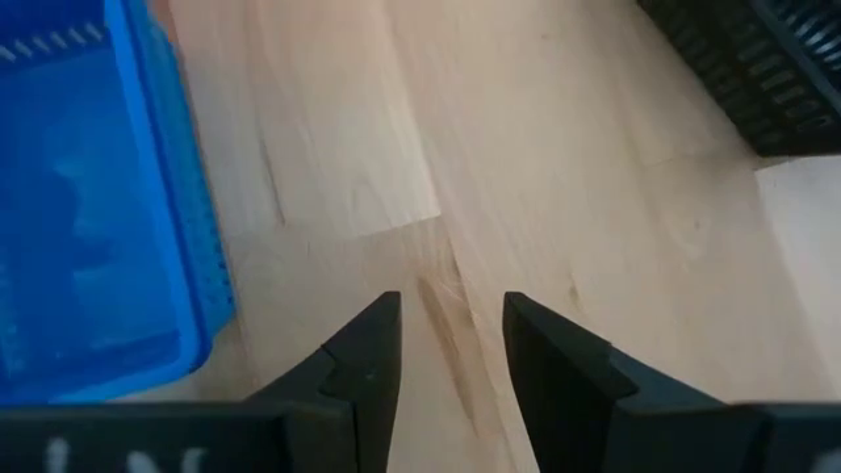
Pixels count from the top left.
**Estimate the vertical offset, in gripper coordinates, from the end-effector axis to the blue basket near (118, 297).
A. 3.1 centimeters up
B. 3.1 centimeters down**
B.

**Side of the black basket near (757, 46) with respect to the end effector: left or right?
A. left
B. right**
B.

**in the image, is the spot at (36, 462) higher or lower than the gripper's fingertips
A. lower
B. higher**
A.

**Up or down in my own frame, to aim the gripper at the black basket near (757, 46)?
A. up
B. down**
A.

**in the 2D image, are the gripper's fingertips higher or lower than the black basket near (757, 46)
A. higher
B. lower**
B.

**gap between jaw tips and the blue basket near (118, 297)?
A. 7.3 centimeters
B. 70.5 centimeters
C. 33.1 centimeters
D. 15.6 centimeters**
D.

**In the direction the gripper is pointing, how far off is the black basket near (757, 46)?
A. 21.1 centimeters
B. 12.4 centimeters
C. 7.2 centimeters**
C.

